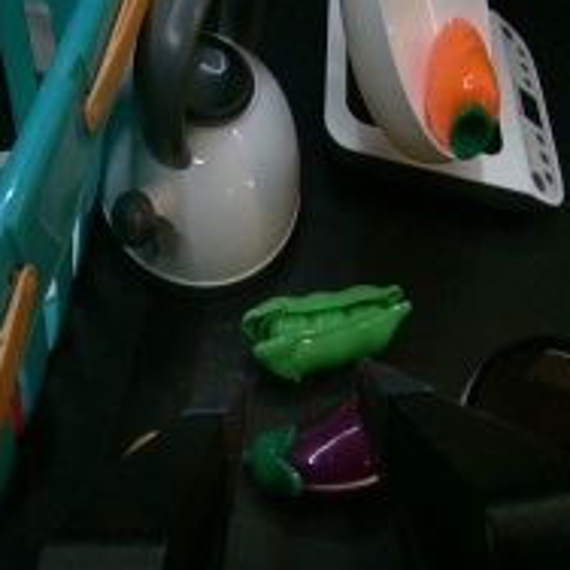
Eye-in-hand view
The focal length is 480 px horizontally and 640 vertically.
Query: Give me the range from the camera to point [483, 183].
Result: 31.9 centimetres
Query: Depth estimate for point [34, 483], please.
Result: 22.4 centimetres
Query: how much further is point [325, 374] than point [150, 19] from the cam
Result: 6.5 centimetres
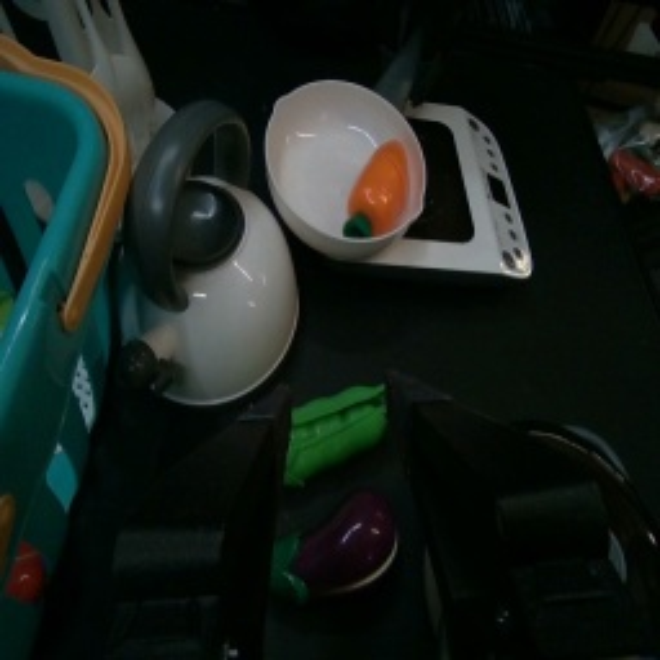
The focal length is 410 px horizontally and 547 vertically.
Query: Give me the range from the camera to point [372, 70].
Result: 45.4 centimetres
Query: Depth estimate for point [514, 220], please.
Result: 34.8 centimetres
Query: how much further is point [34, 364] than point [163, 599] from the cam
Result: 6.4 centimetres
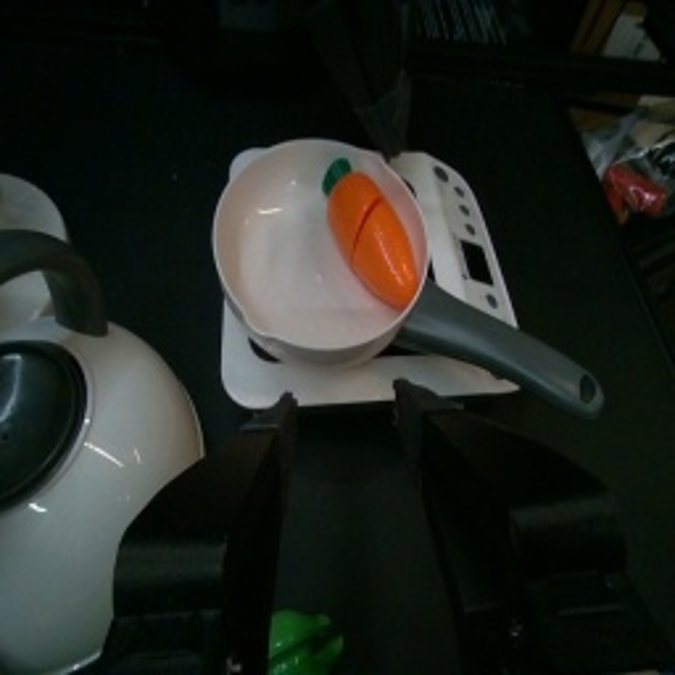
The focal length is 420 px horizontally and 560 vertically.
Query: Give me the range from the camera to point [346, 605].
Result: 20.6 centimetres
Query: Depth estimate for point [64, 394], please.
Result: 16.2 centimetres
Query: how much further is point [159, 275] than point [85, 502] from the cam
Result: 12.2 centimetres
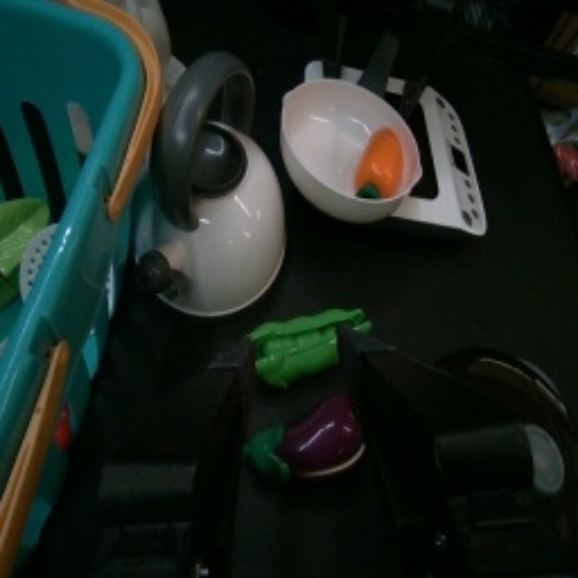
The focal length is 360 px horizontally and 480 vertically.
Query: Give me the range from the camera to point [107, 25].
Result: 19.0 centimetres
Query: Depth estimate for point [330, 486], please.
Result: 23.8 centimetres
